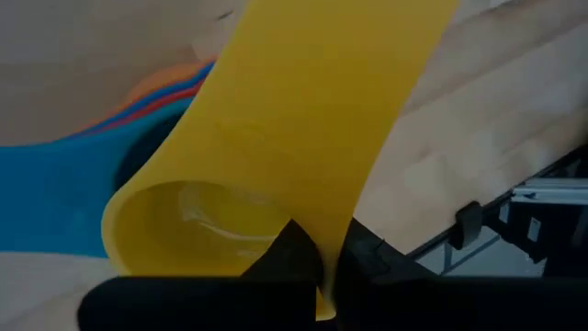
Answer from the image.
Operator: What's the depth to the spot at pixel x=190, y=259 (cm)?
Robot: 12.5 centimetres from the camera.
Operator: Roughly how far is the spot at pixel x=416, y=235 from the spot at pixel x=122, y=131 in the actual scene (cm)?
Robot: About 26.0 centimetres, straight-line.
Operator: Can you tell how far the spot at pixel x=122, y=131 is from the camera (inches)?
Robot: About 5.5 inches from the camera.
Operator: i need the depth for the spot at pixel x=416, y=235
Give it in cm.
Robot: Its depth is about 28.6 centimetres.
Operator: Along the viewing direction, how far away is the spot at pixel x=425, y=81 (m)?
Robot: Around 0.202 metres.
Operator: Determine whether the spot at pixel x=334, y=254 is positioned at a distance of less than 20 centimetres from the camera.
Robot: yes
